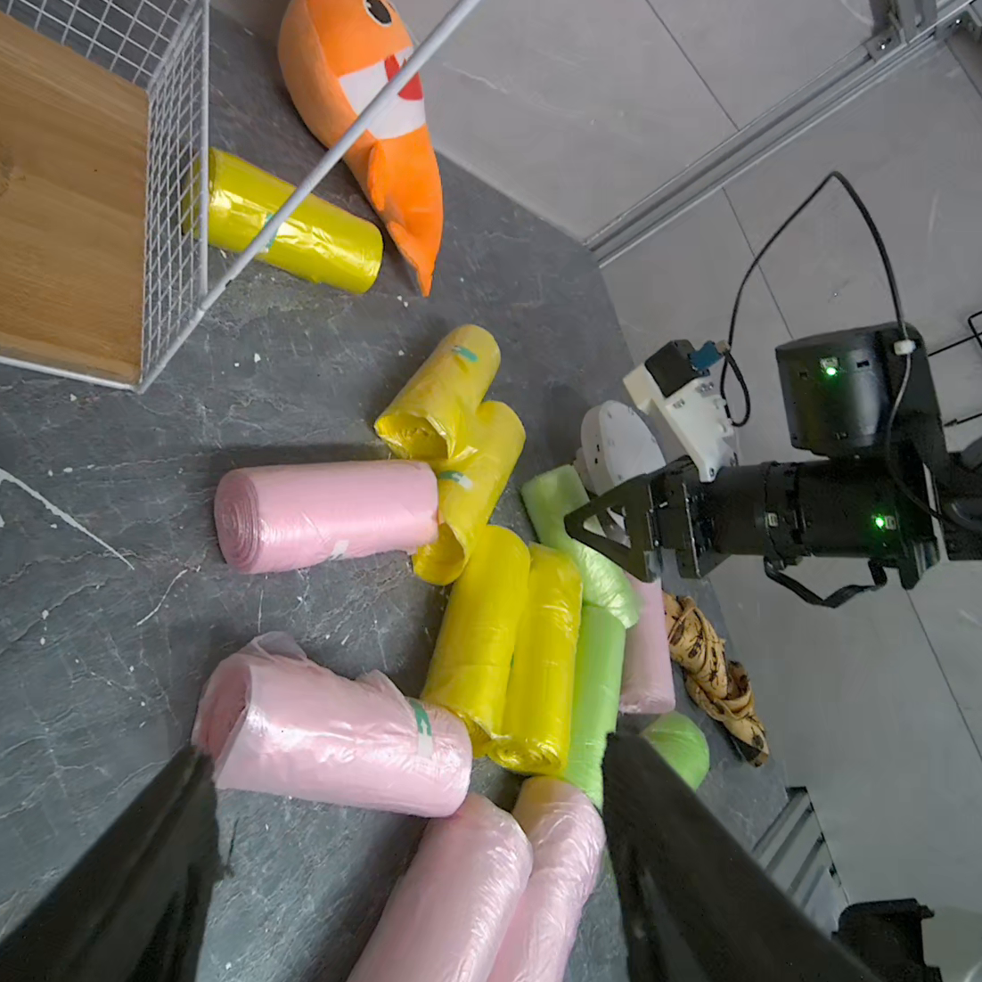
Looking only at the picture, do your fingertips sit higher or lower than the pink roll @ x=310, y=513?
lower

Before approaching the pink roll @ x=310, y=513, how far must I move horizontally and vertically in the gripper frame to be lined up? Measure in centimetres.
5.1 cm left and 7.7 cm down

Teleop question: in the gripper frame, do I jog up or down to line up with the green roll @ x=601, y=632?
down

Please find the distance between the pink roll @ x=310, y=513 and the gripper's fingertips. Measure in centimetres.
21.2 cm

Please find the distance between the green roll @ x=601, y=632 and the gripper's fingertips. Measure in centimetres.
38.6 cm

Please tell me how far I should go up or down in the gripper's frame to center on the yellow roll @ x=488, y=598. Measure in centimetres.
16.2 cm down

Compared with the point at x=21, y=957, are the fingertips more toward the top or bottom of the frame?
top

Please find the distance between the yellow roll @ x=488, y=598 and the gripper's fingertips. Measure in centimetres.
28.6 cm

